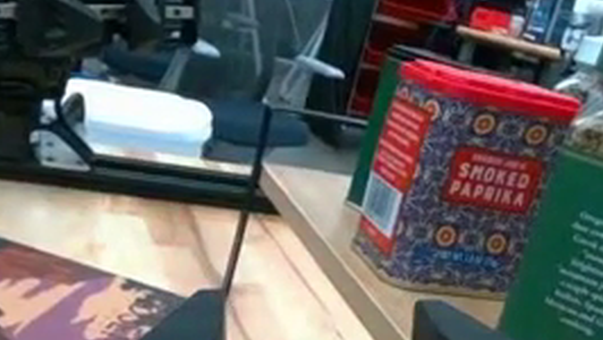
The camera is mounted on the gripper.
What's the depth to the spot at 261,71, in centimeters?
339.4
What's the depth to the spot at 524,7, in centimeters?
467.8
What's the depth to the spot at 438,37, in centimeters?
459.7
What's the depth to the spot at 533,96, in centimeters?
27.5
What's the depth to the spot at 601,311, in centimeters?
20.9
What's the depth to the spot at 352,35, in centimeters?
481.1
